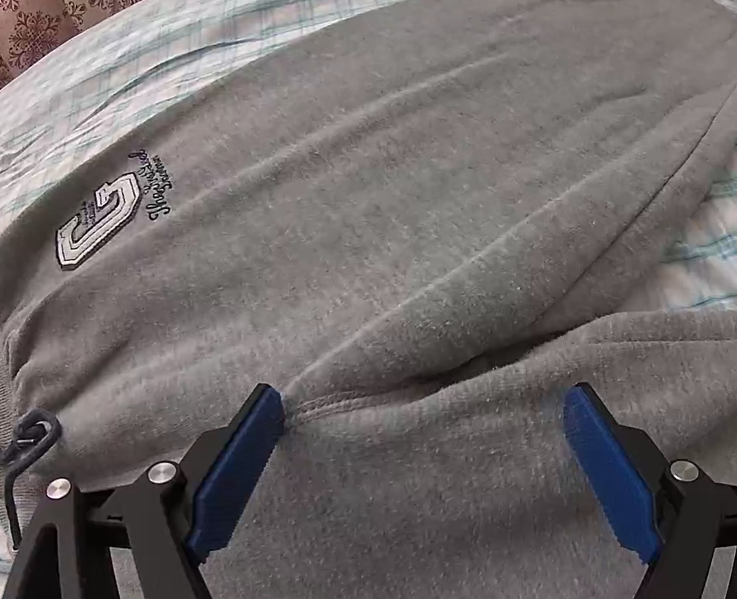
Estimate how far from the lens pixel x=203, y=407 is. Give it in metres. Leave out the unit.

0.139

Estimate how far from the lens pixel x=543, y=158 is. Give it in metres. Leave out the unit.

0.171

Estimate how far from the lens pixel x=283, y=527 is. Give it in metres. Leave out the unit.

0.119

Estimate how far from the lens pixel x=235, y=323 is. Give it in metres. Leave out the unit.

0.157

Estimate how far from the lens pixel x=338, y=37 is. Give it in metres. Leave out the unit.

0.244

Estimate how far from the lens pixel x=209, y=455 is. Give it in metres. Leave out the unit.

0.084

